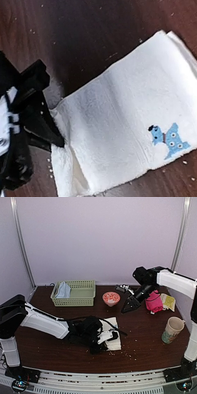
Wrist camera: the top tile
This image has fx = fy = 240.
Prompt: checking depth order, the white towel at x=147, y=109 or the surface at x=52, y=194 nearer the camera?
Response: white towel at x=147, y=109

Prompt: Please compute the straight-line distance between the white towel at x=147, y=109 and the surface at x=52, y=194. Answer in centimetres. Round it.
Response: 17

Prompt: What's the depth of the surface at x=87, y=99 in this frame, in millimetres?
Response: 302

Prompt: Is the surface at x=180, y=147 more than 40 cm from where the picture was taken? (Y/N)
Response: N

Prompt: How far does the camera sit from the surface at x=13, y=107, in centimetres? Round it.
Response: 22

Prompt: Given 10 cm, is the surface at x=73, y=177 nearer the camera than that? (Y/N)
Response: N

